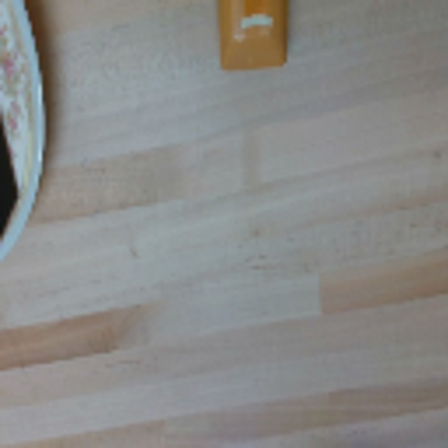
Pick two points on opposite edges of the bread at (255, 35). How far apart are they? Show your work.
True size ~ 4.3 cm
Edge pixels: (222, 35), (285, 35)
Size in pixels = 285 - 222 = 63 px
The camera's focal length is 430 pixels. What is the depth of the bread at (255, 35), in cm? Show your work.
Distance from the camera = focal length * true size / size in pixels = 430 * 4.3 / 63 = 29.3 cm
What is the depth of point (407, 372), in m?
0.43
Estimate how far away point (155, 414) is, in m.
0.45
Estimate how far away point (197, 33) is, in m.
0.32
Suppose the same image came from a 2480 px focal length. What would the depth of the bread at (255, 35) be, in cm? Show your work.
Distance from the camera = focal length * true size / size in pixels = 2480 * 4.3 / 63 = 169.3 cm
